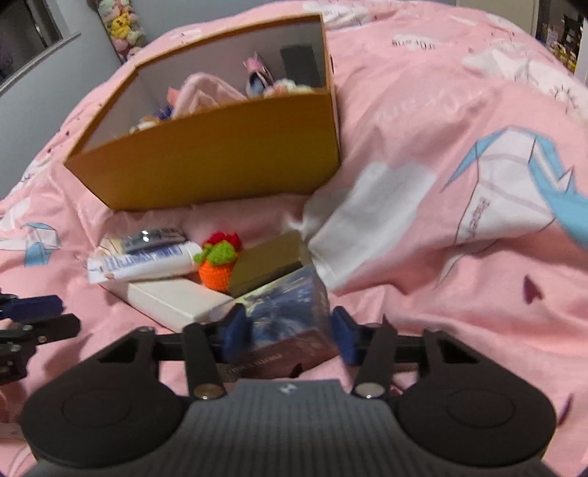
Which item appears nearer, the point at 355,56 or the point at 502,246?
the point at 502,246

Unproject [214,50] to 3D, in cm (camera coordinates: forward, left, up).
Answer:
(30.9, 10.8, 28.1)

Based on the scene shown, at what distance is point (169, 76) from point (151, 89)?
0.04m

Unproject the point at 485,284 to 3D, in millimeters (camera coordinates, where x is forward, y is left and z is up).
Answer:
(116, -101, -19)

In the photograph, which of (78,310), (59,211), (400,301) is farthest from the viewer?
(59,211)

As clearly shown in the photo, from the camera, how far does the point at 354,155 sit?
0.724 feet

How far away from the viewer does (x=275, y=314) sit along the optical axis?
0.425 feet

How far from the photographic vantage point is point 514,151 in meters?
0.12

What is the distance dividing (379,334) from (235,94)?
27.9 centimetres

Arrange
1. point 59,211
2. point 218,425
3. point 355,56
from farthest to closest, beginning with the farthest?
1. point 355,56
2. point 59,211
3. point 218,425

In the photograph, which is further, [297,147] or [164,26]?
[164,26]

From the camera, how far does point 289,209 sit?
10.10 inches

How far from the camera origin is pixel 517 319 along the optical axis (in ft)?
0.30

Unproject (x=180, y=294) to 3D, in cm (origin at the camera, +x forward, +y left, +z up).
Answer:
(21.5, 9.1, -4.0)

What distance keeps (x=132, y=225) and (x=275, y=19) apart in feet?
1.07

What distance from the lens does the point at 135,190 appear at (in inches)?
10.77

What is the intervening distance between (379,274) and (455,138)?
119mm

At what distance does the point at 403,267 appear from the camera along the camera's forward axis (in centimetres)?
16.5

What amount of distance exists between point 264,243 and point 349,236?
7.3 centimetres

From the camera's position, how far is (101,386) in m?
0.05

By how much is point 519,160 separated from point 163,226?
0.34 metres

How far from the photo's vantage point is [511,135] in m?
0.12
